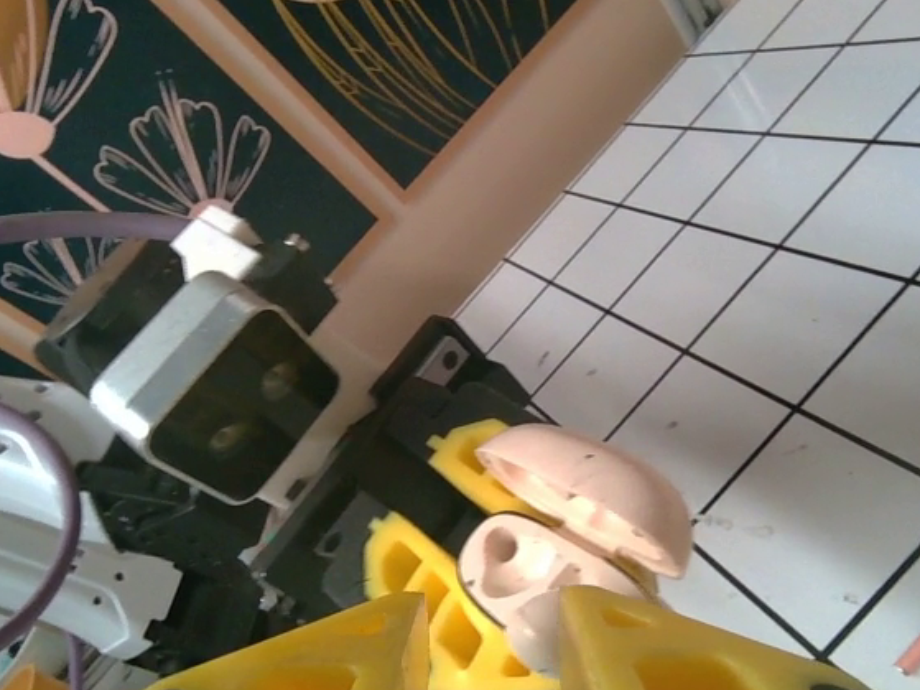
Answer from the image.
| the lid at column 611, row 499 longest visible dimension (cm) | 4 |
